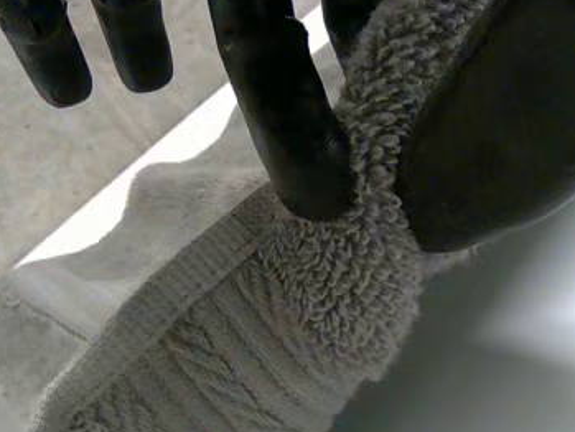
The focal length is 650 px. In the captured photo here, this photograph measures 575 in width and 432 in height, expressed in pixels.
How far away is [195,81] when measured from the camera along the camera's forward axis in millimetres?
718

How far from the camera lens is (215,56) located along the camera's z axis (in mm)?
726

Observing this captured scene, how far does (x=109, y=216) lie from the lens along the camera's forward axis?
1.917ft

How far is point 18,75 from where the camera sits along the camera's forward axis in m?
0.632

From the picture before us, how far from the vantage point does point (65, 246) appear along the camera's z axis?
1.920ft

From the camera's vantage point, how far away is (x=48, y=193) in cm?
64.7

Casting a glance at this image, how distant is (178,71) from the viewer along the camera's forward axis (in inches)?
27.90

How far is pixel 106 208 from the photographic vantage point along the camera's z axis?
1.992 feet
